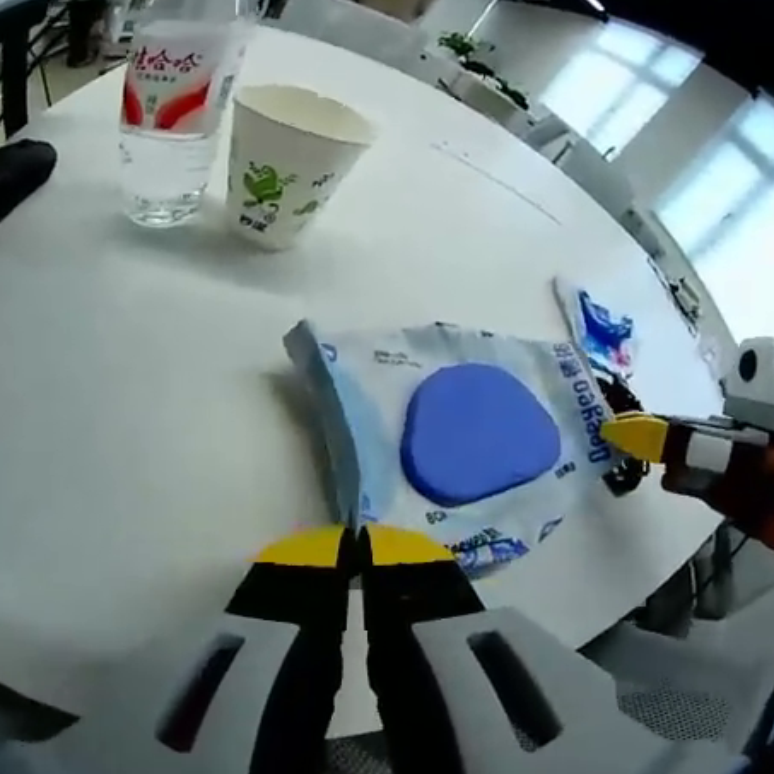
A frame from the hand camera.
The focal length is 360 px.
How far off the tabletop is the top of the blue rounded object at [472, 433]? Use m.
0.024
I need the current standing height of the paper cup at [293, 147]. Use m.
0.081
